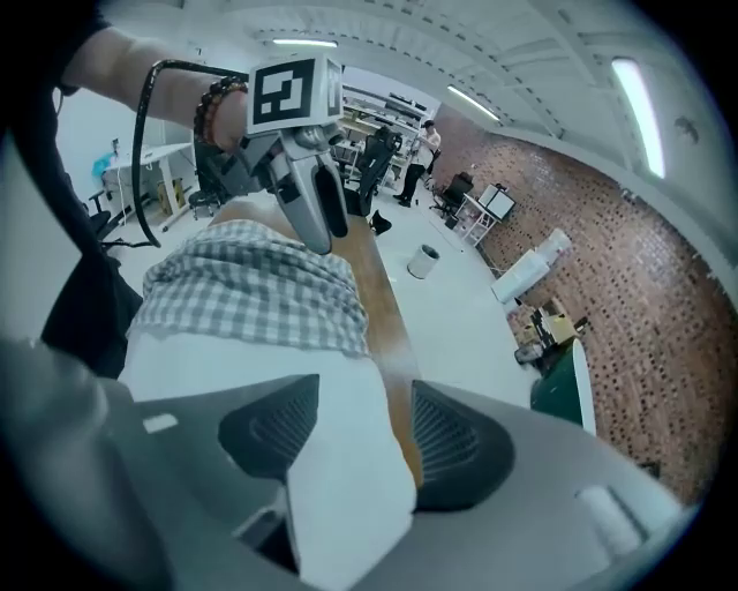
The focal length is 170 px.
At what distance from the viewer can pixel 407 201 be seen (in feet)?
10.747

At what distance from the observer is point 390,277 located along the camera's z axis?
70.41 inches

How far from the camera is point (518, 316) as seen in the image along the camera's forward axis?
1.975 metres

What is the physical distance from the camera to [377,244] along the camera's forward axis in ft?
6.909

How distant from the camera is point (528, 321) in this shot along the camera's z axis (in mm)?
1816
